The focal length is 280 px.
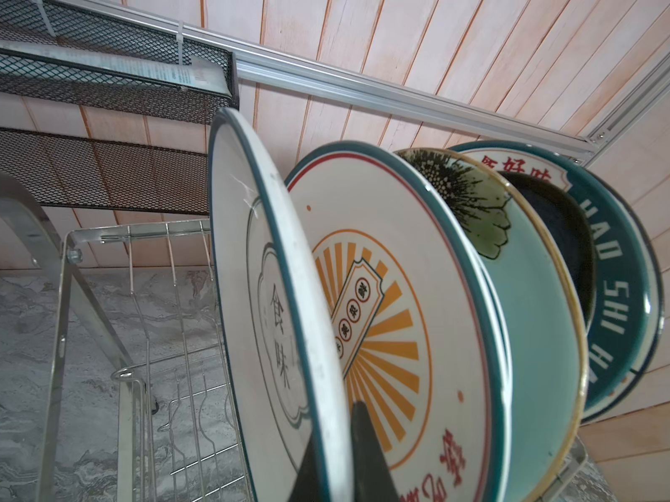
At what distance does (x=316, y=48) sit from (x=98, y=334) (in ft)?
1.283

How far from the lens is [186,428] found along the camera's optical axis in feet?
1.337

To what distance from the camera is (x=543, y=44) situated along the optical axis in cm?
45.2

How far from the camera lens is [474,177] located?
0.451ft

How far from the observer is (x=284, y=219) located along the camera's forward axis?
69mm

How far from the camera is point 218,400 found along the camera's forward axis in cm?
44.0

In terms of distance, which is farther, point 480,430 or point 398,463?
point 398,463

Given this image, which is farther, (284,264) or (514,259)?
(514,259)

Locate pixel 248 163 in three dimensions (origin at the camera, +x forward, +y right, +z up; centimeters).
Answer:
(8.4, -2.5, 2.4)

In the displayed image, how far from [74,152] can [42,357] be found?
28.0cm

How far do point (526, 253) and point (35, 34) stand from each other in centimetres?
43.3

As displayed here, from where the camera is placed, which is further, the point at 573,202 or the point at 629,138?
the point at 629,138

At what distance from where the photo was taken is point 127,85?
242mm

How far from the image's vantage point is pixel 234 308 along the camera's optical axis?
0.657 ft

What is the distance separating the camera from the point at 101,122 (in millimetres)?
382

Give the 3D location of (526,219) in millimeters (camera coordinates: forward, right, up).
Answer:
(117, 81, 12)

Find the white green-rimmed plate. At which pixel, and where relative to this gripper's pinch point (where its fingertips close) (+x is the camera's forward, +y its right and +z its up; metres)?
(248,243), offset (0.069, -0.051, 0.057)

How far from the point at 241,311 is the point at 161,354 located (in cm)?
36.0
